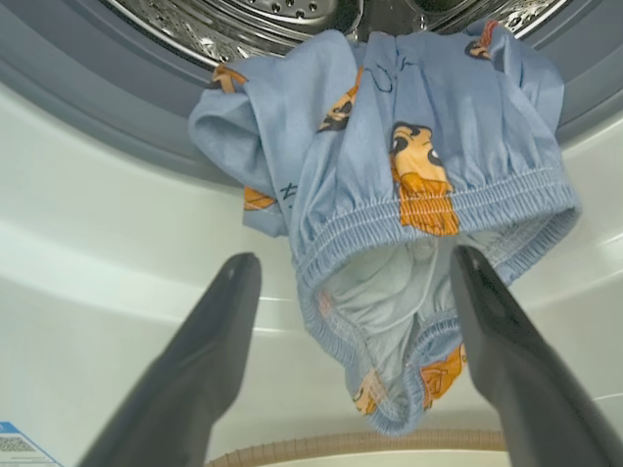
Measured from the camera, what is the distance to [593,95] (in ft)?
0.571

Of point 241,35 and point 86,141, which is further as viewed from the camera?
point 241,35

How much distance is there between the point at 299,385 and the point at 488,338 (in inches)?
9.38

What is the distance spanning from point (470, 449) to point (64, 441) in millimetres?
268

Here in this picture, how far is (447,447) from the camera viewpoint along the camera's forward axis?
31.0cm

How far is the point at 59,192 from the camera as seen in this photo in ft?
0.714

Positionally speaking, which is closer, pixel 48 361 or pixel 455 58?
pixel 455 58

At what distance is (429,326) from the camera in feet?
0.719

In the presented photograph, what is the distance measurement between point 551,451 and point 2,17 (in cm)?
19.6

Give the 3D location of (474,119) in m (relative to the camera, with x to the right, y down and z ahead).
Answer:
(0.061, -0.042, 0.172)

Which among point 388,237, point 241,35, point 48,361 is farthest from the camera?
point 241,35

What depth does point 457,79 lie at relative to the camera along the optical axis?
0.181 metres

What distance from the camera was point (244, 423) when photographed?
13.05 inches

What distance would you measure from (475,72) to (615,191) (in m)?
0.095

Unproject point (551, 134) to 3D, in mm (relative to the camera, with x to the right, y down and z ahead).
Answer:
(92, -37, 172)

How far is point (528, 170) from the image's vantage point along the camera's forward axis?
0.160 meters

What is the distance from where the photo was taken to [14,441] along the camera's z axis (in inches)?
13.95
